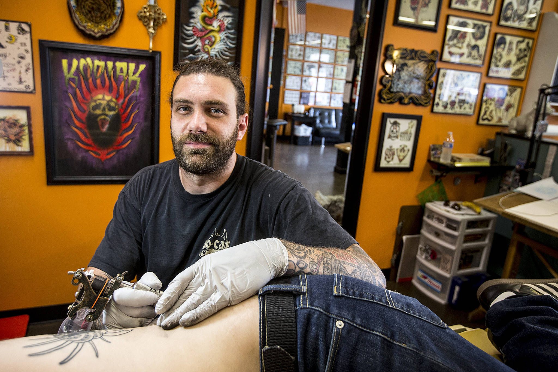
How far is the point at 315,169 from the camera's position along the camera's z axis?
194 inches

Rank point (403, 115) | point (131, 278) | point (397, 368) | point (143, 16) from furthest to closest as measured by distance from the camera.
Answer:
point (403, 115) → point (143, 16) → point (131, 278) → point (397, 368)

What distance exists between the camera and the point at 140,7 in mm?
2023

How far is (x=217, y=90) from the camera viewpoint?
1.29 metres

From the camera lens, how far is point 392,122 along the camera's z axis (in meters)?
2.76

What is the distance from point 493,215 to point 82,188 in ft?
10.1

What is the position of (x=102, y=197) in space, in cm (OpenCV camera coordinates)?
(-115, 8, 224)

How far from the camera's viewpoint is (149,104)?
2.19 m

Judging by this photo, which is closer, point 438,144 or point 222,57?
point 222,57

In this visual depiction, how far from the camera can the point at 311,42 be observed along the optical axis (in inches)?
320

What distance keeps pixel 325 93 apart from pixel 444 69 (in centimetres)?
604

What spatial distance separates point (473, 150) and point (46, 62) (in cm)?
334

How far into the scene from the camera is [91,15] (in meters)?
1.93

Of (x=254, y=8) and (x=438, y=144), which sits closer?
(x=254, y=8)

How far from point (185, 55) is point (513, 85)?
9.33ft

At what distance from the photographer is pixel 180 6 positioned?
2.08m

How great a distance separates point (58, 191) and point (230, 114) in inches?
57.6

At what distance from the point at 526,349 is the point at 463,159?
8.22 feet

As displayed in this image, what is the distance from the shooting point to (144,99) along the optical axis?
2176mm

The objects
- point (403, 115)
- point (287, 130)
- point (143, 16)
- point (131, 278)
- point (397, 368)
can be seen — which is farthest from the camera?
point (287, 130)

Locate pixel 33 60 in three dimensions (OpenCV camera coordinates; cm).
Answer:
(-137, -70, 193)

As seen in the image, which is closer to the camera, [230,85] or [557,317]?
[557,317]

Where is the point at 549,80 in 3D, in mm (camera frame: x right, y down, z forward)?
(2284, -890, 2912)
